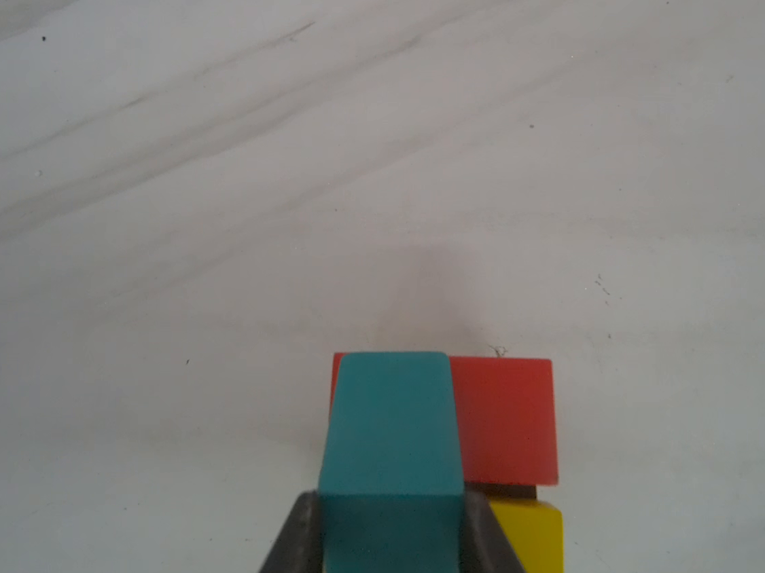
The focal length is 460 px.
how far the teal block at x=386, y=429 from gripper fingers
1.8 cm.

